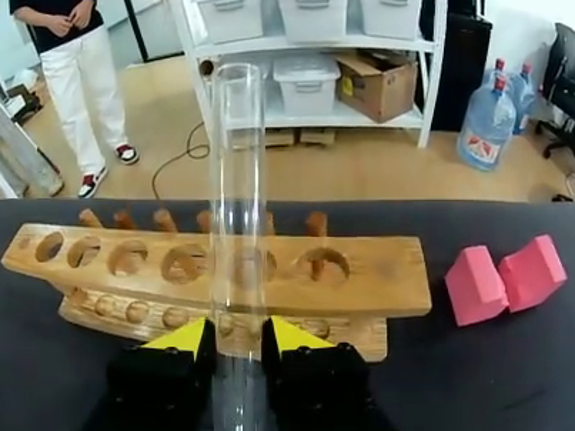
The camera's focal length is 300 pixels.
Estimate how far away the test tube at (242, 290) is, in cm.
10.4
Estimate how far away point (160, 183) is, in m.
1.545
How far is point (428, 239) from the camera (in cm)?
20.9
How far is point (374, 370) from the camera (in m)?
0.155
